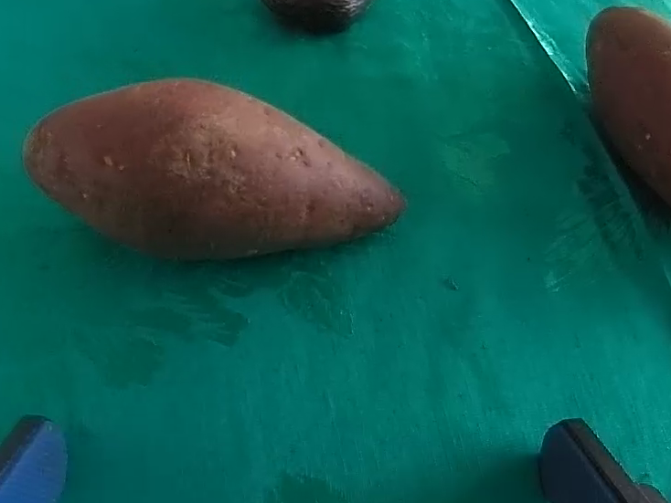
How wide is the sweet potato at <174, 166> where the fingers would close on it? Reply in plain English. Looks like 3.7 centimetres.
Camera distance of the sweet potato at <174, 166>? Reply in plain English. It's roughly 10.6 centimetres from the lens.
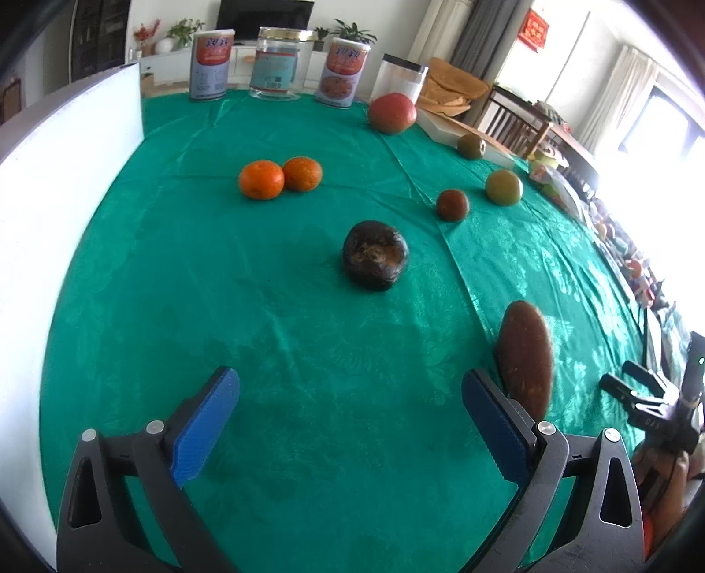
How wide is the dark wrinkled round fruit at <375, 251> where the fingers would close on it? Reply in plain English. Looks like 3.9 centimetres.
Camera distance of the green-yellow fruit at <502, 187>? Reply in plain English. It's roughly 28.4 centimetres from the lens.
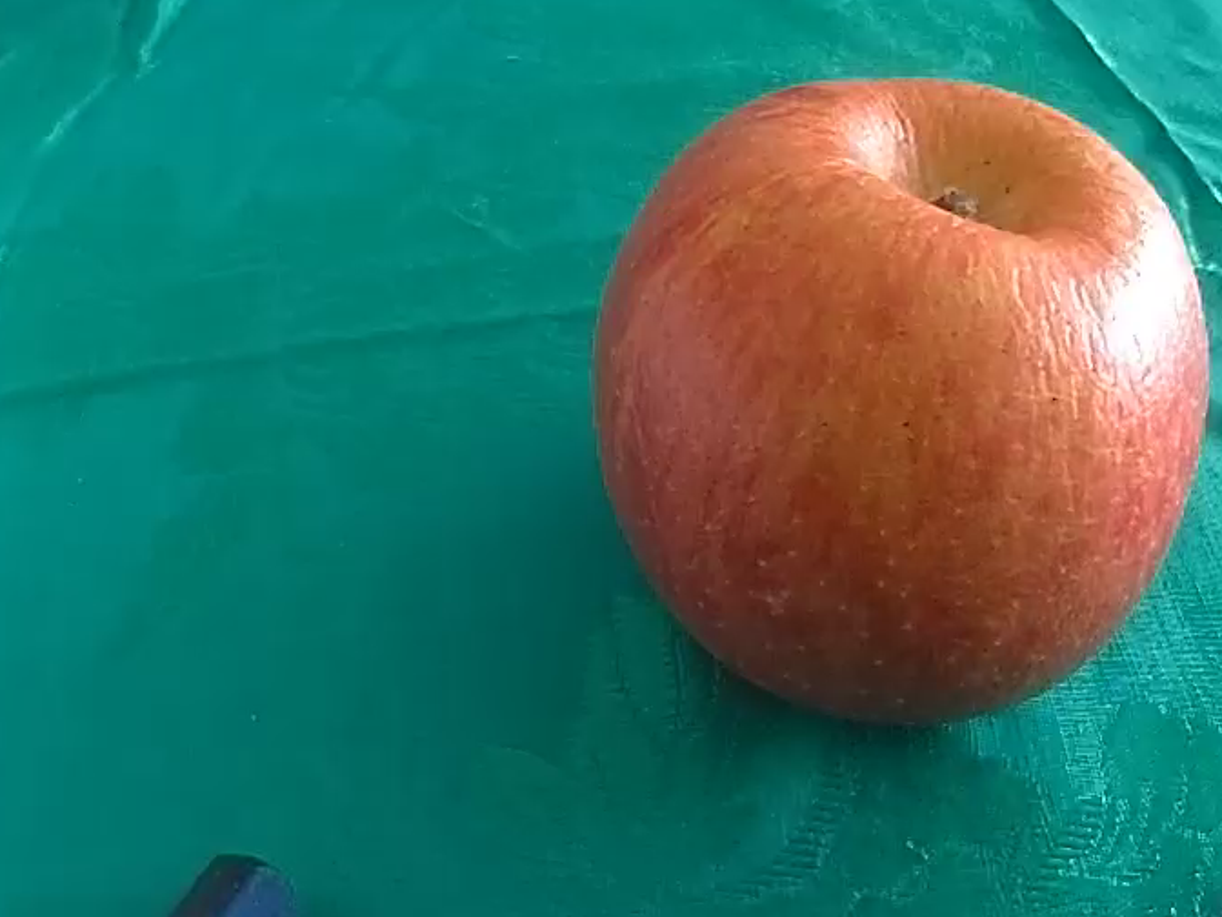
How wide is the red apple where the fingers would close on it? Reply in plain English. Looks like 5.8 centimetres.
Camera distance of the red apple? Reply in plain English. It's roughly 8.8 centimetres from the lens.
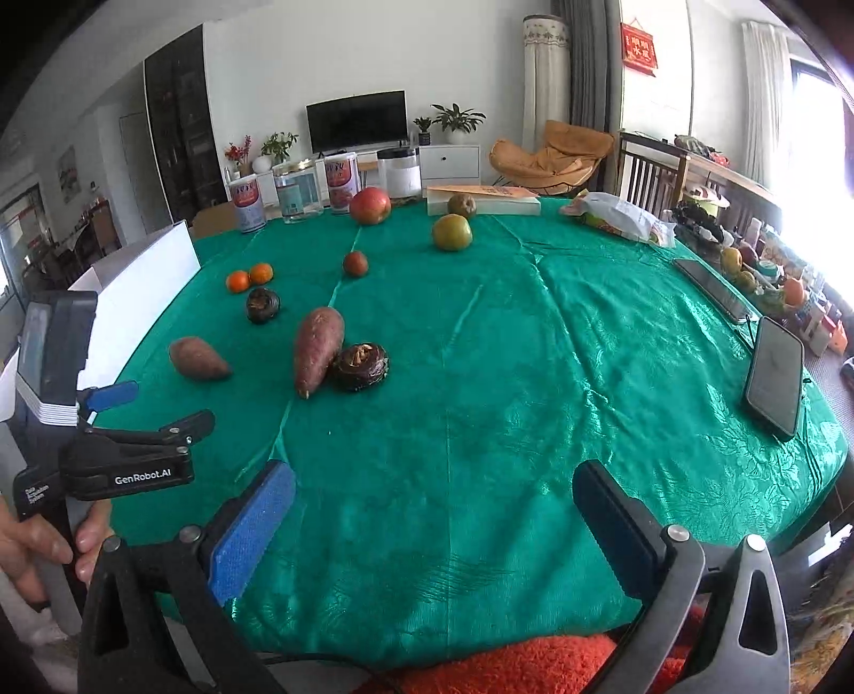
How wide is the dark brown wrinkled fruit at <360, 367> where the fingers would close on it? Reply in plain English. Looks like 4.4 centimetres.
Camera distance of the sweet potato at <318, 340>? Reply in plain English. It's roughly 24.5 centimetres from the lens.
